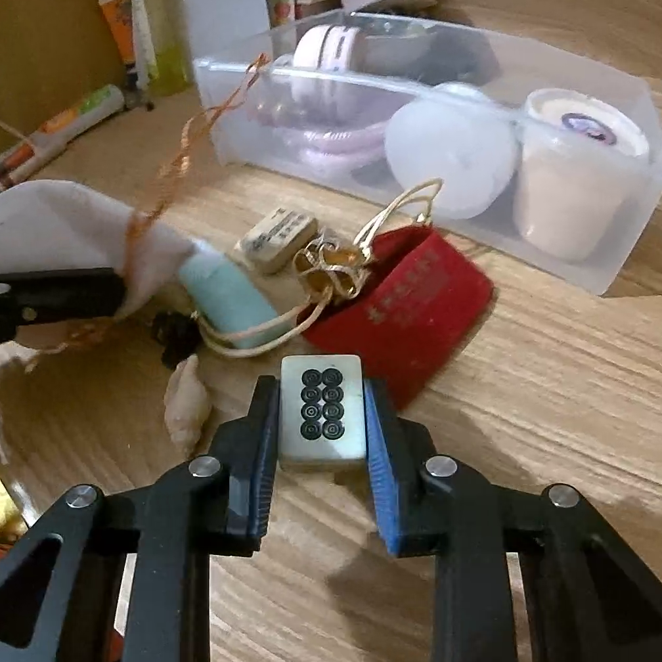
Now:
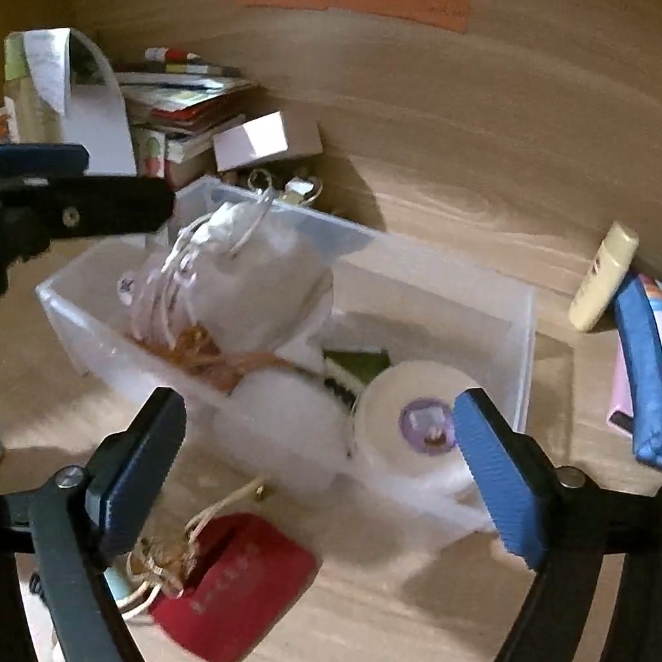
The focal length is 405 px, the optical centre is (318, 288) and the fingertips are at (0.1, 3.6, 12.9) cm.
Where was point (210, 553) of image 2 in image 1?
[384, 263]
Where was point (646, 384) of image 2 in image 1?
out of view
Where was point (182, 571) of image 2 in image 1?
[357, 270]
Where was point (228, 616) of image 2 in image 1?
[412, 326]
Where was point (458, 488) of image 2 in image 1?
[639, 156]
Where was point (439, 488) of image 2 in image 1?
[620, 153]
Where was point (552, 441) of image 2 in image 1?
out of view
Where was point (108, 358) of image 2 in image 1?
[267, 122]
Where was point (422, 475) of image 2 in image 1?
[599, 146]
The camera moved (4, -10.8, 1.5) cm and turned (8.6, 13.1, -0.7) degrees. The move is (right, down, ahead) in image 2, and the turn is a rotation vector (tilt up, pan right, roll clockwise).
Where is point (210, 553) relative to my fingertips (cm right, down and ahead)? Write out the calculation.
Same point in image 1: (384, 263)
Lens distortion: too large to triangulate
Depth ≈ 15.3 cm
Right of the camera ≈ -5.0 cm
Down from the camera ≈ 12.2 cm
Offset = (right, down, depth) − fingertips = (-5.0, 12.2, 15.3) − (0.1, 3.6, 12.9) = (-5.1, 8.6, 2.4) cm
Is that point where the fingertips would close? no
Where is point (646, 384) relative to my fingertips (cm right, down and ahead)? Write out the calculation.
Same point in image 1: out of view, so can't triangulate
Depth ≈ 19.9 cm
Right of the camera ≈ 22.0 cm
Down from the camera ≈ 6.4 cm
Offset = (right, down, depth) − fingertips = (22.0, 6.4, 19.9) − (0.1, 3.6, 12.9) = (21.9, 2.8, 7.0) cm
Is that point where the fingertips would close? no
